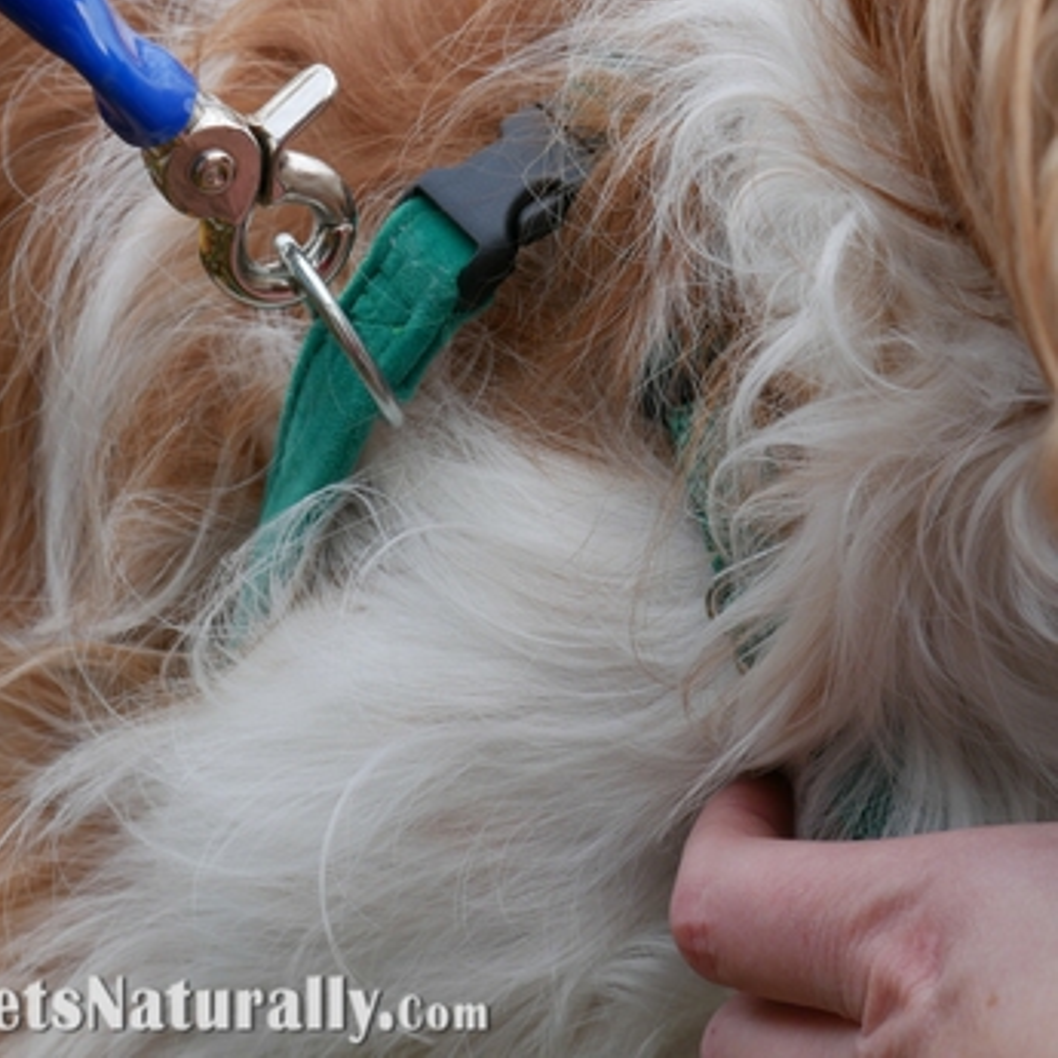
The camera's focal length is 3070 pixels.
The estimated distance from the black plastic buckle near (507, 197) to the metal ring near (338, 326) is 3.8 cm.
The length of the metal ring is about 4.1 cm.
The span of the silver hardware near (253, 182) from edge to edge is 2.9 cm.
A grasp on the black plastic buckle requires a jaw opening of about 2.2 cm.
